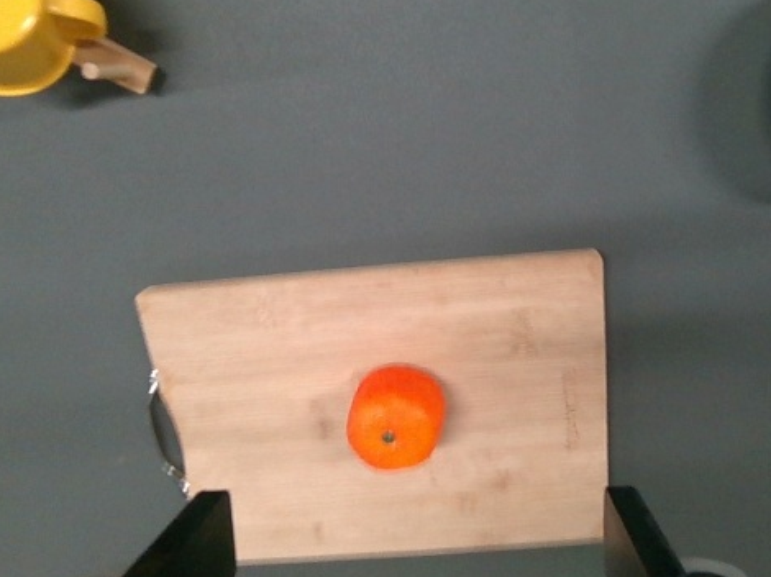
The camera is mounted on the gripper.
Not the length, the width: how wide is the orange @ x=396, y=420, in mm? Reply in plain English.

About 60 mm, judging by the image.

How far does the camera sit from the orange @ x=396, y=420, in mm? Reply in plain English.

I'd estimate 418 mm.

